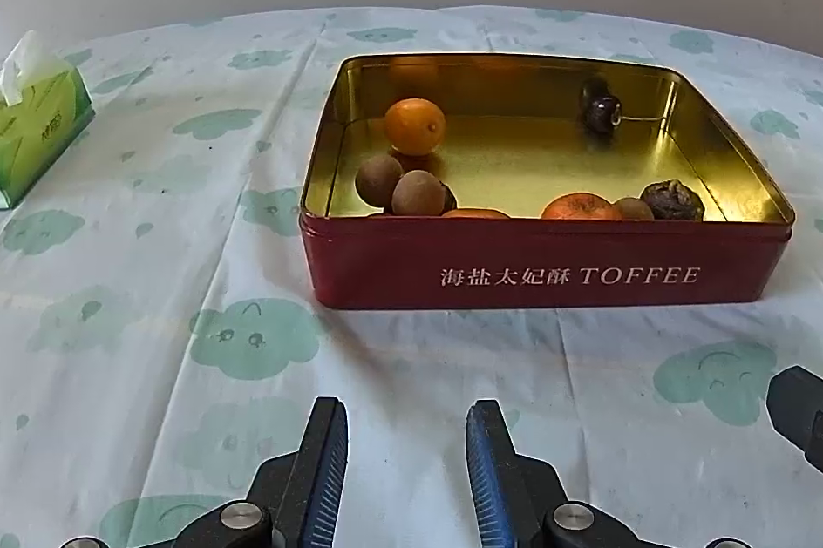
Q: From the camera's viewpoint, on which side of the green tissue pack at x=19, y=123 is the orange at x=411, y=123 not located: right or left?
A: Left
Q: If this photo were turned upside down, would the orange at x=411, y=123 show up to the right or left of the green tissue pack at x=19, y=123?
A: Left
